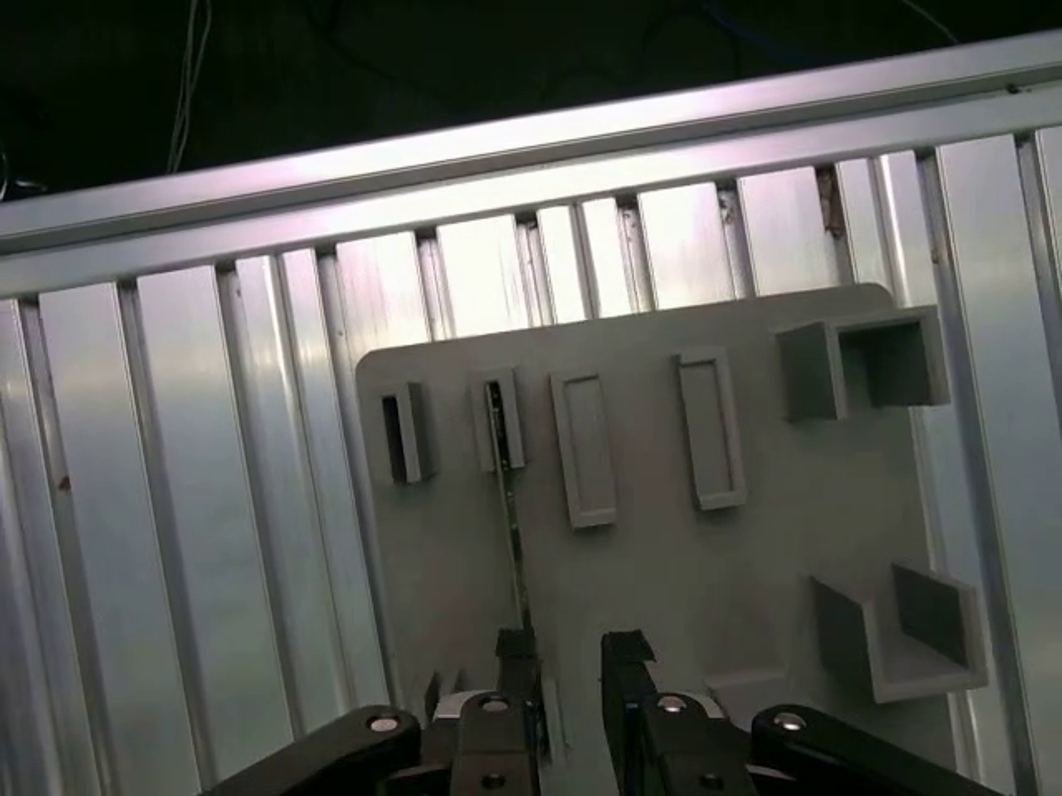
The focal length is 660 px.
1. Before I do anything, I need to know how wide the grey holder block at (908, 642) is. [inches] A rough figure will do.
2
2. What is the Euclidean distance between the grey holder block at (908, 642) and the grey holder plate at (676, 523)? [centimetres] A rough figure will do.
9
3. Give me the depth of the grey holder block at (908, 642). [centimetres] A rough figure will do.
24
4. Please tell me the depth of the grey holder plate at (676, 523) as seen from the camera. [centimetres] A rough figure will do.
25
